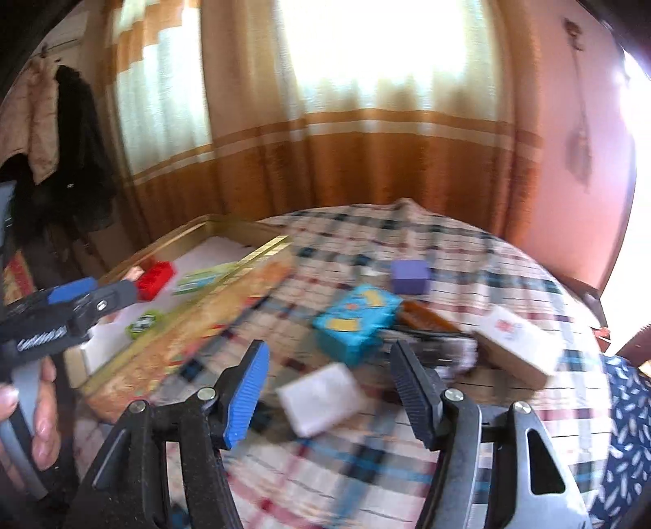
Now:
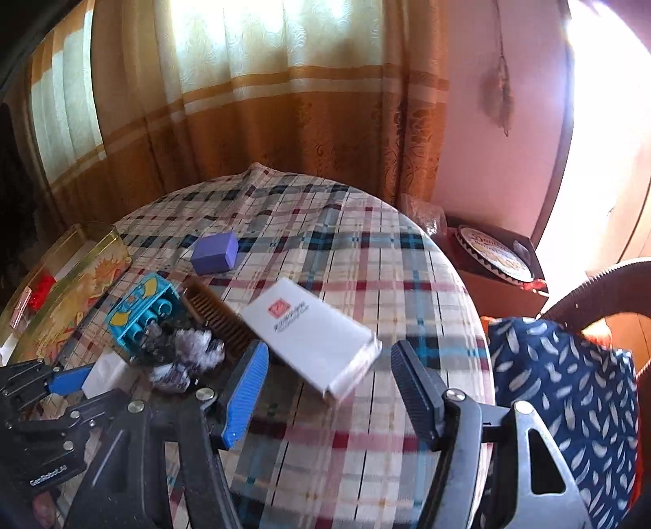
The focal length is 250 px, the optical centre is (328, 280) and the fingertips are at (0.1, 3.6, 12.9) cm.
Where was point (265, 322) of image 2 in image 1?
[497, 334]
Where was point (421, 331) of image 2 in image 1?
[571, 348]
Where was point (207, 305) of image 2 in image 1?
[430, 321]
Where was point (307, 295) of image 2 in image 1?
[518, 318]
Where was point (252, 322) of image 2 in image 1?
[488, 334]
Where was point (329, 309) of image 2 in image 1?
[536, 328]
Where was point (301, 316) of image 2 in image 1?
[522, 331]
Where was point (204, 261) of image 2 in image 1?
[405, 282]
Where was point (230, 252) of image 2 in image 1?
[427, 278]
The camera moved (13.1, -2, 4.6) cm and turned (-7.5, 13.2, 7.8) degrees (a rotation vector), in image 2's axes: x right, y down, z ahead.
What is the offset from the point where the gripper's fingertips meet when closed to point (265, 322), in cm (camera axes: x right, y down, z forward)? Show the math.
Match in image 1: (497, 334)
Lens distortion: too large to triangulate
Estimated depth ≈ 13.9 cm
Right of the camera = (x - centre x) * depth / focal length = (265 - 328) * 13.9 / 250 = -3.5 cm
Down from the camera = (y - centre y) * depth / focal length = (322 - 280) * 13.9 / 250 = 2.3 cm
From the fingertips = (right, down, depth) - fingertips = (-3.5, 2.3, 13.9) - (0.1, 3.6, 12.9) = (-3.6, -1.3, 1.0) cm
Is that point where the fingertips would close? maybe
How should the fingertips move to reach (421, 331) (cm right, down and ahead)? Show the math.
Match in image 1: (571, 348)
Lens distortion: too large to triangulate
Estimated depth ≈ 14.6 cm
Right of the camera ≈ 5.8 cm
Down from the camera ≈ 3.2 cm
From the fingertips = (right, down, depth) - fingertips = (5.8, 3.2, 14.6) - (0.1, 3.6, 12.9) = (5.7, -0.4, 1.7) cm
Is that point where the fingertips would close? no
